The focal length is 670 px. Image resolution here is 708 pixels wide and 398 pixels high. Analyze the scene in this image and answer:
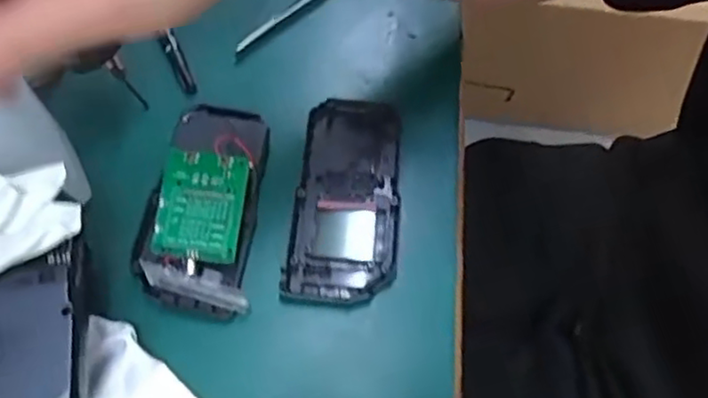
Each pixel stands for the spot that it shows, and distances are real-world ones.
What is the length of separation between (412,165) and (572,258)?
16.6cm

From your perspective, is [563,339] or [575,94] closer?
[563,339]

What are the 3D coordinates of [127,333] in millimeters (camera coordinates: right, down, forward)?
(-110, 65, 325)

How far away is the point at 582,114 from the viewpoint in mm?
1172

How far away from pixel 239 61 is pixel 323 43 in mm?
54

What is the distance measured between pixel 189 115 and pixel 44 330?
15.1cm

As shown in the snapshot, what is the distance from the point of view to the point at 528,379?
1.621 ft

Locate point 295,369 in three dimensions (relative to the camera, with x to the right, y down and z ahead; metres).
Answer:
(-0.031, 0.090, 0.352)

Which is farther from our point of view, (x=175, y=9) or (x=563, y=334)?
(x=563, y=334)

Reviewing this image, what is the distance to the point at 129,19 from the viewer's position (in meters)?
0.232

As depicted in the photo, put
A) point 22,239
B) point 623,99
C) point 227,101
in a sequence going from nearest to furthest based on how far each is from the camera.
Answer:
point 22,239 < point 227,101 < point 623,99

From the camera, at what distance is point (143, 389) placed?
1.063 feet

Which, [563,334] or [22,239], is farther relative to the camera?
[563,334]

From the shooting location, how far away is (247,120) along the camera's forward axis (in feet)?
1.253

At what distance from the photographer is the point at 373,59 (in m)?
0.431

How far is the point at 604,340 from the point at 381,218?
0.231 meters

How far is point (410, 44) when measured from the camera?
431mm

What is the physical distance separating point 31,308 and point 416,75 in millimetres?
268

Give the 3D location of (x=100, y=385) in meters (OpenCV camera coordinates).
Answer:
(-0.122, 0.090, 0.322)

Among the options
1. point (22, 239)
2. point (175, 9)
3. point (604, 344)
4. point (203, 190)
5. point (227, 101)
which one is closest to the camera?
point (175, 9)

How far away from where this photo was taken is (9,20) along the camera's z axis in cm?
21.7

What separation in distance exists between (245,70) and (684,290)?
0.345 m

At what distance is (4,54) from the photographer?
0.223 meters
